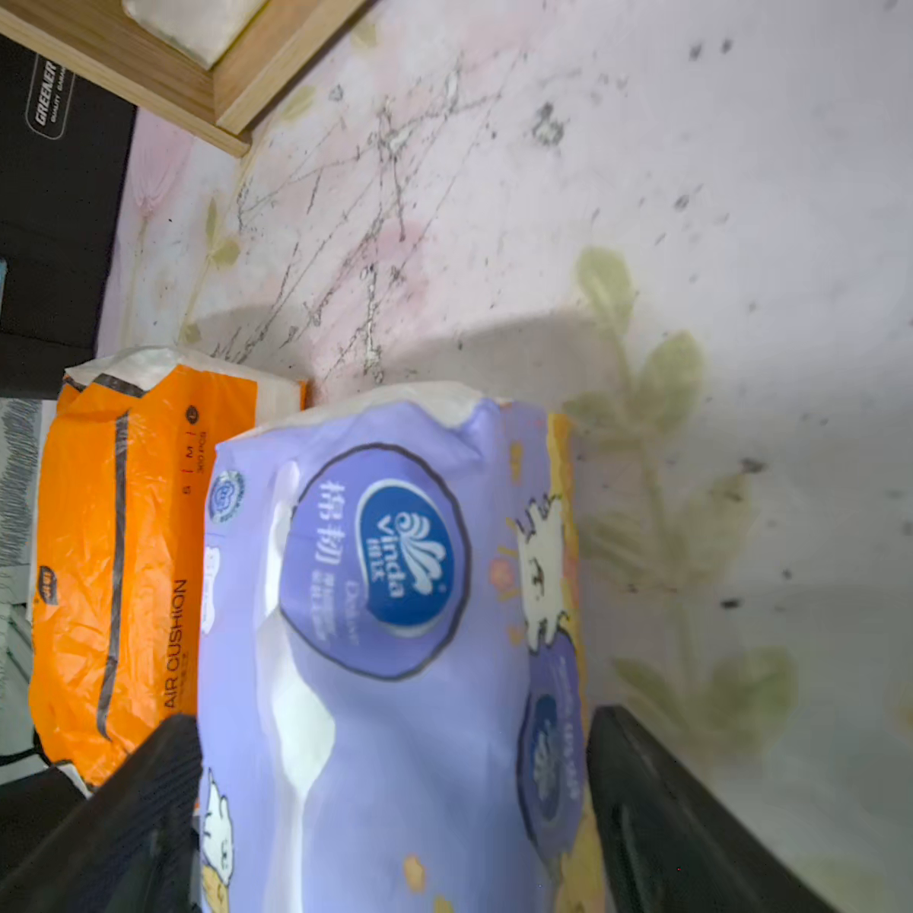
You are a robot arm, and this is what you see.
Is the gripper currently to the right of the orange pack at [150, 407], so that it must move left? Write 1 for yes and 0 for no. 1
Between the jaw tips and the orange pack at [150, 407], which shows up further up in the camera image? the orange pack at [150, 407]
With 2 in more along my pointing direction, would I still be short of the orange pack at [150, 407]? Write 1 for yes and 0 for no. 1
